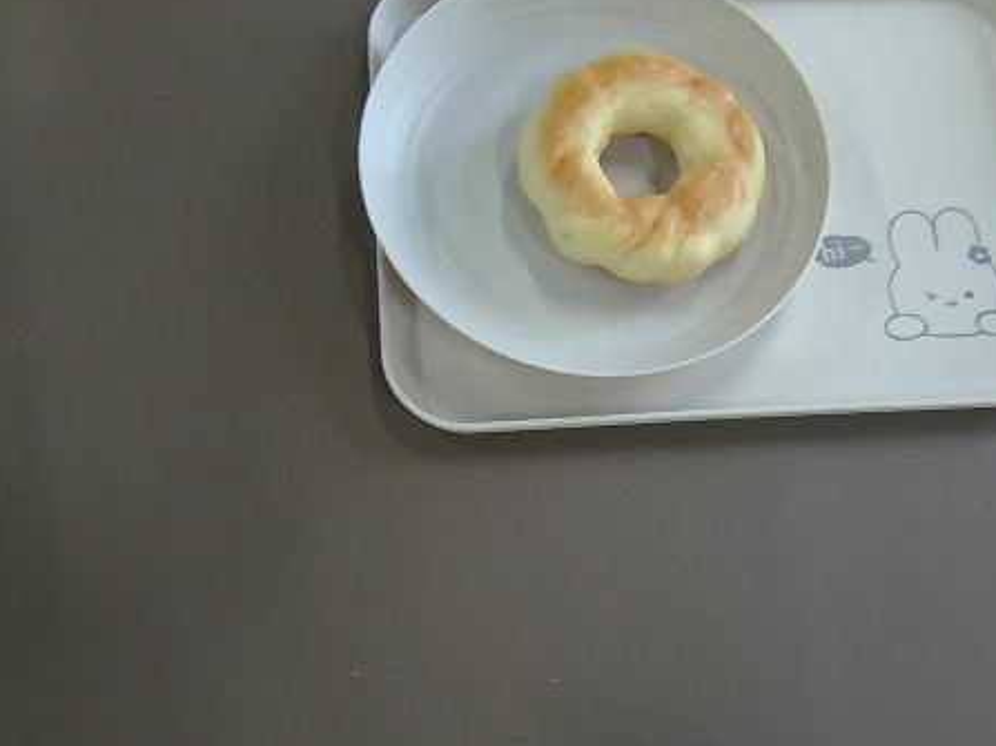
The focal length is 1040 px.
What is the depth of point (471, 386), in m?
0.434
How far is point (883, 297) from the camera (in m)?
0.458
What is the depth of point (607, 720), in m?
0.408
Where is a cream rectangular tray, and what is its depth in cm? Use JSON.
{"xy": [923, 72], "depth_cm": 48.8}
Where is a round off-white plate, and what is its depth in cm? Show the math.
Location: (457, 90)
Endpoints: (362, 180), (827, 180)
Size in the image = 827 - 362 = 465 px
Actual size ~ 19.8 cm
Distance from the camera = focal length * actual size / size in the image = 1040 * 19.8 / 465 = 44.3 cm
